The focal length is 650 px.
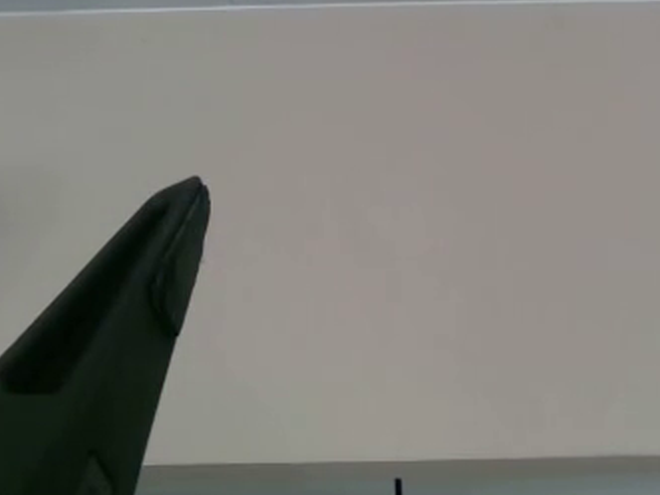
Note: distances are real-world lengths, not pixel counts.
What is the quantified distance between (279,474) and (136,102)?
370mm

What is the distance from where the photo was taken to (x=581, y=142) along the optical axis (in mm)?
472

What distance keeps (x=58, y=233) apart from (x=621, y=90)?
1.476 ft

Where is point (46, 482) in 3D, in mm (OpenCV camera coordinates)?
(-28, 24, 71)

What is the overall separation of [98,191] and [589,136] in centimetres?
36.6

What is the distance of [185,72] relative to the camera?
615 mm

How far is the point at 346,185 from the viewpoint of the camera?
46.3 cm

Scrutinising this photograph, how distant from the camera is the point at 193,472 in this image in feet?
1.09

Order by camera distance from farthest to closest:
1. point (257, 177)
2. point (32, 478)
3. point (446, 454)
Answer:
point (257, 177)
point (446, 454)
point (32, 478)

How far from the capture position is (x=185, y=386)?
1.175ft

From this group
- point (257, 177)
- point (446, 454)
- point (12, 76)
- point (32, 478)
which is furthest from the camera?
point (12, 76)

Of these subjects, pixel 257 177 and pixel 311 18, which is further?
pixel 311 18

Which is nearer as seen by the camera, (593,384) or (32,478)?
(32,478)

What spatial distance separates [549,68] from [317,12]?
27.1 centimetres

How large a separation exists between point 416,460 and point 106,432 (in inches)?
10.15

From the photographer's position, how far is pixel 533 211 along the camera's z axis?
16.63 inches

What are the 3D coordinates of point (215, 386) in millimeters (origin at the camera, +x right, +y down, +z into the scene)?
(-59, 73, 356)

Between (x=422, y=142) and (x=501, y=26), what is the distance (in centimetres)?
23.7

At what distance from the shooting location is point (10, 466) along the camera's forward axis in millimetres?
69

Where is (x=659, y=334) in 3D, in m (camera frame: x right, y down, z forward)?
(0.183, 0.049, 0.345)

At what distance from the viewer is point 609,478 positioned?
326 millimetres

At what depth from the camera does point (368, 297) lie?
38.6 cm

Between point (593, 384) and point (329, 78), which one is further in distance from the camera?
point (329, 78)
